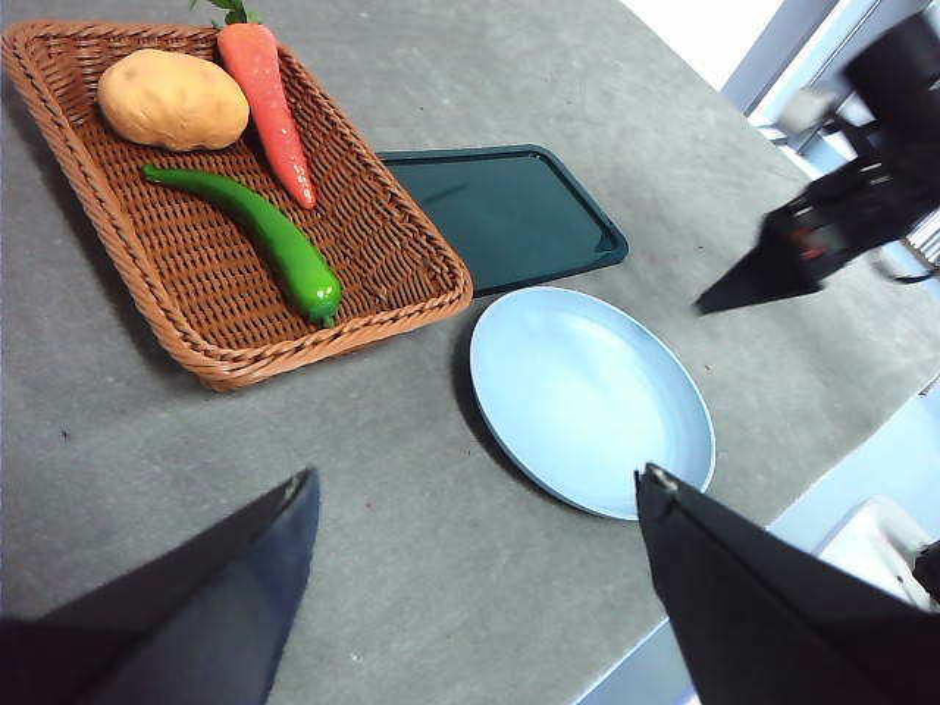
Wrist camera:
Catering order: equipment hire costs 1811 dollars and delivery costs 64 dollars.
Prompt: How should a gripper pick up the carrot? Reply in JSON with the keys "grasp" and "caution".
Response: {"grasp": "close the fingers across the narrow width of the body, near the middle", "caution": "lift it clear of the rim before moving sideways"}

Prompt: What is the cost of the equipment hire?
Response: The equipment hire costs 1811 dollars.

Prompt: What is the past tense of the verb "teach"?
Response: Taught

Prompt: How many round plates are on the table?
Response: There is one round plate on the table.

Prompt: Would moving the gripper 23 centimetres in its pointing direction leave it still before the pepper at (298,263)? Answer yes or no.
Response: Yes.

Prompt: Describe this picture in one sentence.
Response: A wicker basket holding a few vegetable-like items sits on a grey table beside a dark green tray and a light blue plate, with black gripper fingers in the foreground and another dark gripper at the right.

